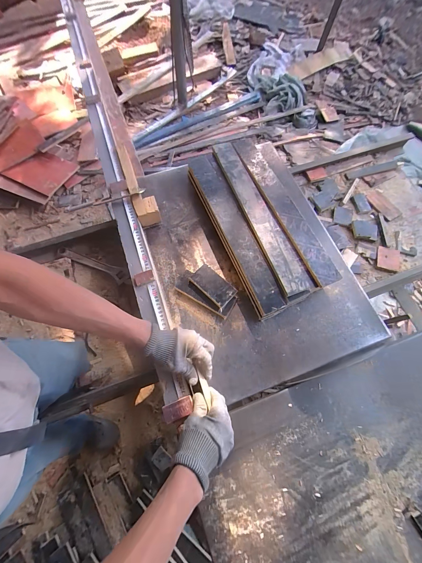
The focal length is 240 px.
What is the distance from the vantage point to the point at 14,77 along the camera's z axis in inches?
73.67

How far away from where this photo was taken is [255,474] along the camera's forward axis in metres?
0.497

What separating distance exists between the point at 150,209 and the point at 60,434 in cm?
70.6

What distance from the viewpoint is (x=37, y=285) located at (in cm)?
32.8

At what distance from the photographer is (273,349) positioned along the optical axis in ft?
1.906

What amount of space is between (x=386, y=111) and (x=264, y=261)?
233.4 cm

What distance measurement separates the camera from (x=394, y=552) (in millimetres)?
456

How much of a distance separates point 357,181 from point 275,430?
845 millimetres

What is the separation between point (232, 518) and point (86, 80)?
4.530ft

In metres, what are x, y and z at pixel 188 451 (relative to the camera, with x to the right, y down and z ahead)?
(-0.035, 0.261, 0.366)

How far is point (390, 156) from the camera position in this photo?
0.910 metres

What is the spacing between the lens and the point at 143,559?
0.874 ft

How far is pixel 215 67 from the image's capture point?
1.871 metres

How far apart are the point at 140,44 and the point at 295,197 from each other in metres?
2.387

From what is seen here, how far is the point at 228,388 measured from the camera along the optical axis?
550 millimetres

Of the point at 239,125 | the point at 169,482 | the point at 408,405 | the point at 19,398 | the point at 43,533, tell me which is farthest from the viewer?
the point at 239,125

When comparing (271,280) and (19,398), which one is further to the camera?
(271,280)

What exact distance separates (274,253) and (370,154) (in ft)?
2.122

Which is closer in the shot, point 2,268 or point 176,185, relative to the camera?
point 2,268

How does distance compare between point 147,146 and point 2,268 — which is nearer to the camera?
point 2,268

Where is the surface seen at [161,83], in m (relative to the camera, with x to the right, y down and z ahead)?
(-0.386, -1.530, 1.844)

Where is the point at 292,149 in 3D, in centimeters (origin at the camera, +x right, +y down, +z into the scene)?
(60.6, -97.8, 176.1)

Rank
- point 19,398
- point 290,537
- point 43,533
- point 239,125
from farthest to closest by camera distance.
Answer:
point 239,125 → point 43,533 → point 290,537 → point 19,398
